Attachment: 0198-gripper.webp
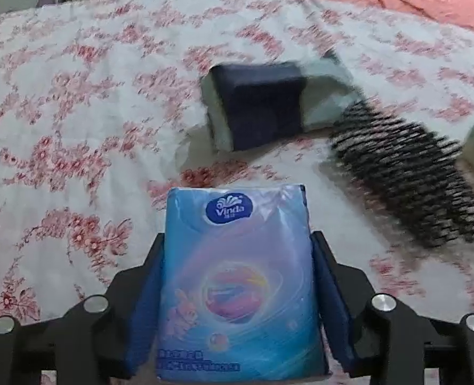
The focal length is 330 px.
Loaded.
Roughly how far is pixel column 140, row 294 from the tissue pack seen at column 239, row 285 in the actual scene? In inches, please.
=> 1.2
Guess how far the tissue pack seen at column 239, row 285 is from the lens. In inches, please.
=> 3.9
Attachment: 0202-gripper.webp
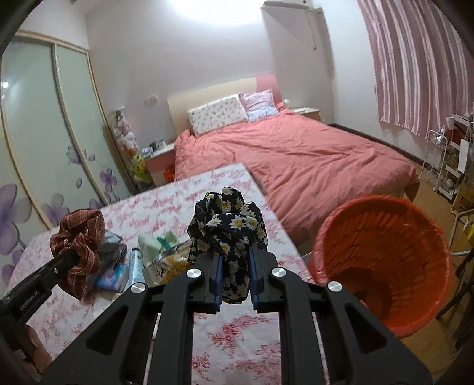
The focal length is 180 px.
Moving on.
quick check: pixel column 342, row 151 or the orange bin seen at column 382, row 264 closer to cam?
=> orange bin seen at column 382, row 264
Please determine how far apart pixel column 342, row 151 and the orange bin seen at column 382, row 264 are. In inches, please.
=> 34.6
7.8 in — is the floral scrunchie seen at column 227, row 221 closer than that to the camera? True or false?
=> True.
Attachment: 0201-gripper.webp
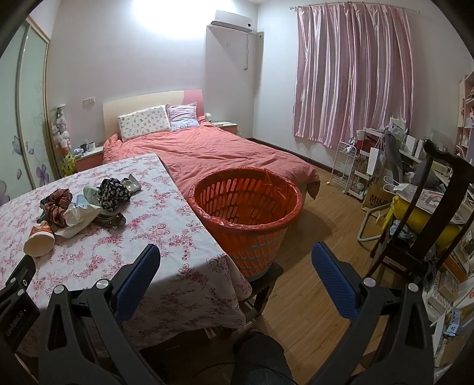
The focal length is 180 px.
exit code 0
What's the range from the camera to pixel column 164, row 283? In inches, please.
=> 8.6
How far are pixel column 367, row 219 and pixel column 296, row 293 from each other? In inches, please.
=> 45.0
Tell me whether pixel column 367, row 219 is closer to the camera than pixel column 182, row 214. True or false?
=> False.
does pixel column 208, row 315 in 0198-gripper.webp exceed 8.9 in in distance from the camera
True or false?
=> False.
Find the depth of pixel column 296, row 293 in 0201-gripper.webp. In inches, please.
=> 35.5
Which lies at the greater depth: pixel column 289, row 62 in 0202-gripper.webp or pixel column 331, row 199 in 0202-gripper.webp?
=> pixel column 289, row 62 in 0202-gripper.webp
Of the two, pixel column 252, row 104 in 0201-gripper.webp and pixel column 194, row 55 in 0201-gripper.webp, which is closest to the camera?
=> pixel column 194, row 55 in 0201-gripper.webp
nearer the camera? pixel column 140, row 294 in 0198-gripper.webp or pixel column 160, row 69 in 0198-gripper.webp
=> pixel column 140, row 294 in 0198-gripper.webp
